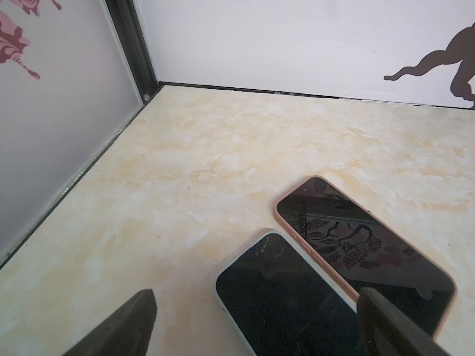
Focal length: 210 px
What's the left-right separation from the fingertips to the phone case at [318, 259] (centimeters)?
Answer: Right by 5.5 cm
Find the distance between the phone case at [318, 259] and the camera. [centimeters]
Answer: 18.1 cm
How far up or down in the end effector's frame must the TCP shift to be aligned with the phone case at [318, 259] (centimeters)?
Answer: Down by 4.8 cm
